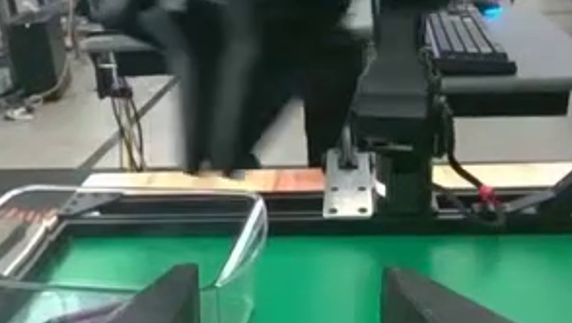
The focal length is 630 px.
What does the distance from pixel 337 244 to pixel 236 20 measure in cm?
39.8

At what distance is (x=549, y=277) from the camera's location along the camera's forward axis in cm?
56.0

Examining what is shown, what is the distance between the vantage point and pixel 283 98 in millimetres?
264

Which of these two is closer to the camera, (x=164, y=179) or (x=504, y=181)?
(x=504, y=181)

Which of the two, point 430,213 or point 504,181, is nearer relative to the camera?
point 430,213

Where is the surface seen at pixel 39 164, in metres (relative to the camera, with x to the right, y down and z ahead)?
(-1.288, 0.015, 3.200)

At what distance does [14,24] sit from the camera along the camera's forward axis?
399.3 cm

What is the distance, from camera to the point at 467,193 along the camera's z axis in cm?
66.8

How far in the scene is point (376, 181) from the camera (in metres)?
0.67

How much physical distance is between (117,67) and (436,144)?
1.952 ft

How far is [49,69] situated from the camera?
4.14m

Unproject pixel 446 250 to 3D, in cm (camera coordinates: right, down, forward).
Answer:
(15.1, 8.5, 61.0)

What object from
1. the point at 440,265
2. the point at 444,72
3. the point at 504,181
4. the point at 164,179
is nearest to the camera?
the point at 440,265

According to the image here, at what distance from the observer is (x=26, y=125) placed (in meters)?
3.79

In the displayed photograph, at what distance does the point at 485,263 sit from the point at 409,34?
0.721ft

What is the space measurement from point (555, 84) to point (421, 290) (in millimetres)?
890

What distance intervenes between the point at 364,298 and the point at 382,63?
21.5 cm

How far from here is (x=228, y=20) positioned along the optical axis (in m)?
0.27

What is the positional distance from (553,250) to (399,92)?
0.670ft

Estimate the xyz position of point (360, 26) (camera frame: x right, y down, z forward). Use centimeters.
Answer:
(3.0, -5.6, 26.6)

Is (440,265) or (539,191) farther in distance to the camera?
(539,191)

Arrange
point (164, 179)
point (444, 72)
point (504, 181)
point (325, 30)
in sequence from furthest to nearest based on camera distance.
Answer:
point (444, 72) → point (164, 179) → point (504, 181) → point (325, 30)

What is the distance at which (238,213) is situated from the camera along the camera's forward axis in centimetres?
67.7
